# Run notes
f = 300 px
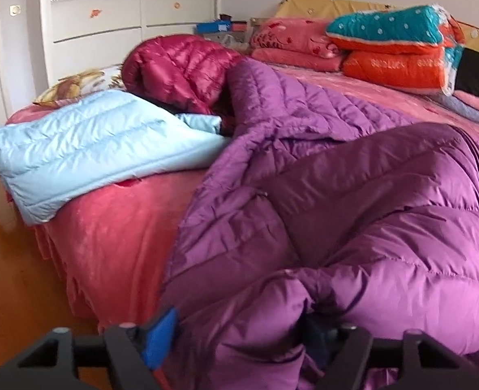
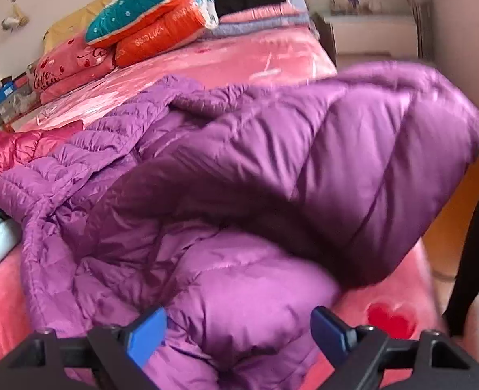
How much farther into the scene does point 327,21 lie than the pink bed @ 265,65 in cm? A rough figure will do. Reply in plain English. That's about 59 cm.
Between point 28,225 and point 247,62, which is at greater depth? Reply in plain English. Point 247,62.
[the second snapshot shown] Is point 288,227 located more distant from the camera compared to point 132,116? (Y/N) N
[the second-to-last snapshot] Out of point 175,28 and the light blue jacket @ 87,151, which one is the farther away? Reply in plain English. That would be point 175,28.
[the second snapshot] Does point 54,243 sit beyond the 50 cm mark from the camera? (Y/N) N
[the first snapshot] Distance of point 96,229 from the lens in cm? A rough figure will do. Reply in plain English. Somewhere near 31 cm.
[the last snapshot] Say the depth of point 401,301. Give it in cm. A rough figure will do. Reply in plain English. About 20 cm.
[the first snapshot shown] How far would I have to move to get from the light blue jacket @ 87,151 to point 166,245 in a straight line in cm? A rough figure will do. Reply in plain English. Best guess: 17 cm.
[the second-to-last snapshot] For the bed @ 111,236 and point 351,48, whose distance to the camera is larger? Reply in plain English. It's point 351,48.
